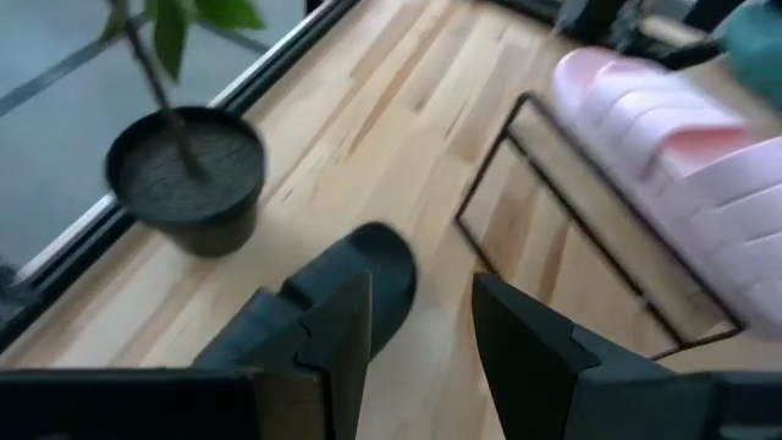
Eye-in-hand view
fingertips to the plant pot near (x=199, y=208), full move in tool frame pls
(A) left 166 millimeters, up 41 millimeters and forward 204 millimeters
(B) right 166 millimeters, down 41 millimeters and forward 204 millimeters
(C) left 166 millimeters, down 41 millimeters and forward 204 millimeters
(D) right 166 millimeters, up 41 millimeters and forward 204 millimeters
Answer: (C)
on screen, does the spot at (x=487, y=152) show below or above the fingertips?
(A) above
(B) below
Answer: (A)
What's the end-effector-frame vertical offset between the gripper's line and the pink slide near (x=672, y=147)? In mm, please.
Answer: up 15 millimeters
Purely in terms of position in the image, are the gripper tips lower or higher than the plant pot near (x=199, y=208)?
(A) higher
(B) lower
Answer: (B)
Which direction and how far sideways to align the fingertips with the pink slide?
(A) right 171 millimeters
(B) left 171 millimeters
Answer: (A)
